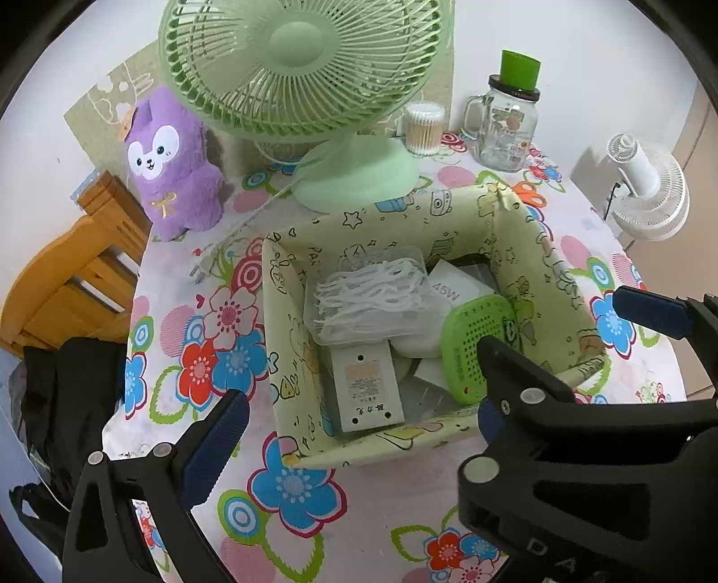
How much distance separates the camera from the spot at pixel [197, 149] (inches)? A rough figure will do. 10
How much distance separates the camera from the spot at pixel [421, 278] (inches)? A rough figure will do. 8
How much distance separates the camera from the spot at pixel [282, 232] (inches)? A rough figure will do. 7
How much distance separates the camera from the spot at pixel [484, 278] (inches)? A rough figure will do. 10
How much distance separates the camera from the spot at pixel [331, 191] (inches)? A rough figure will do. 12
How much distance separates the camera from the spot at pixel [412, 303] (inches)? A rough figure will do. 7
